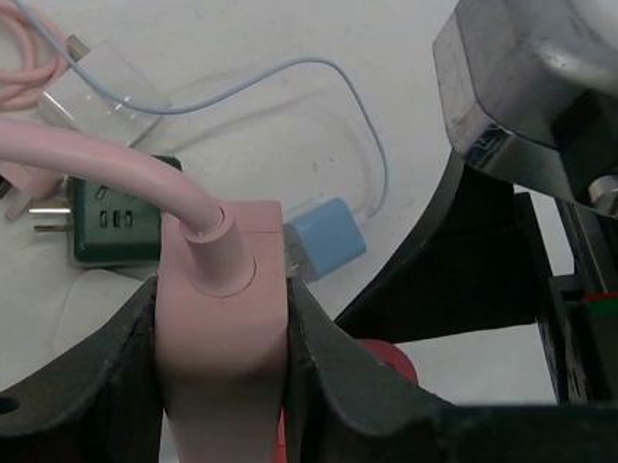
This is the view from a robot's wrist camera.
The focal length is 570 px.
Input: I'd like the distance from the camera to pixel 111,334. Give it in centimeters.
Output: 10.2
Input: Pixel 107,67 closer than 20 centimetres to the lens? Return a boolean.
Output: false
Input: How much distance separates the camera from pixel 177,319 in centimeters?
Output: 11.2
